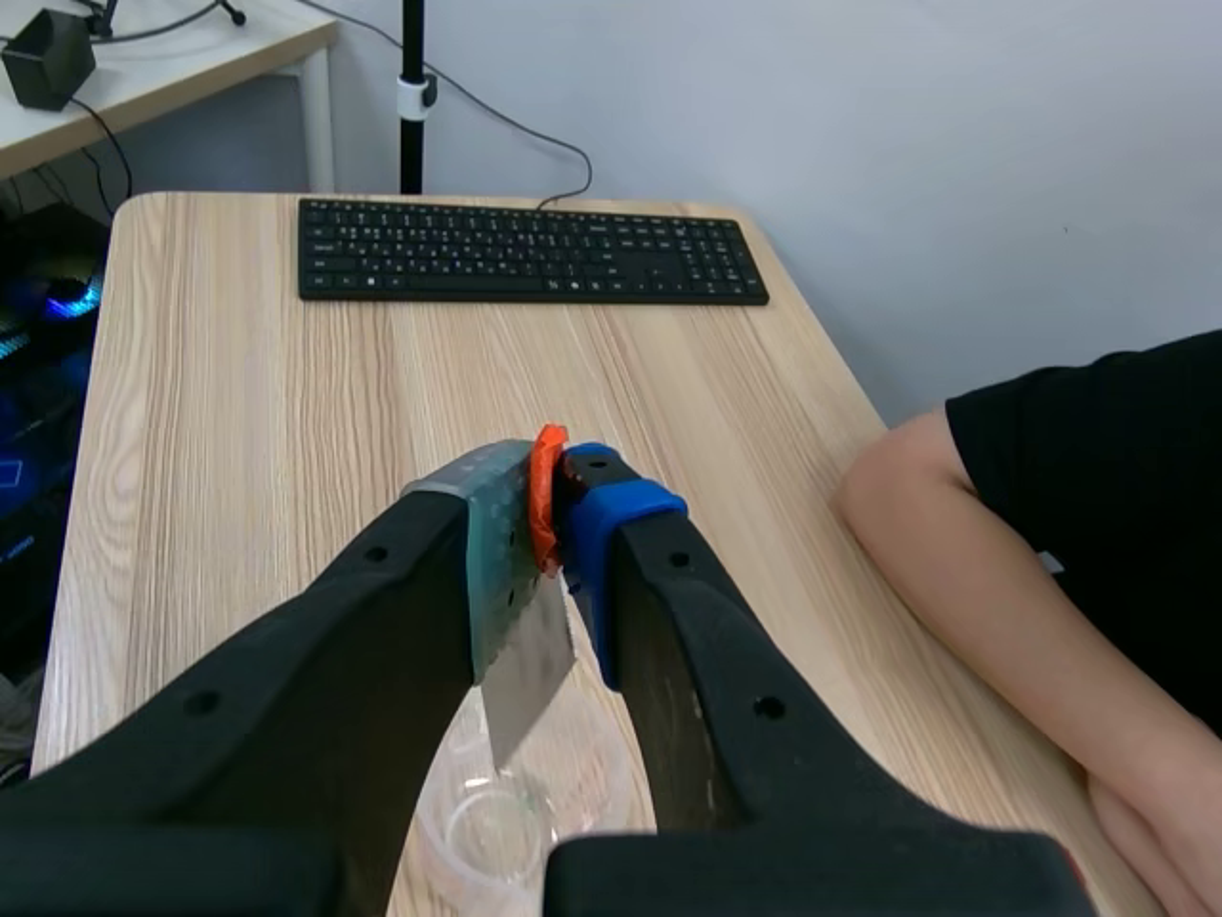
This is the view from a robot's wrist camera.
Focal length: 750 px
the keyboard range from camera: 61 cm
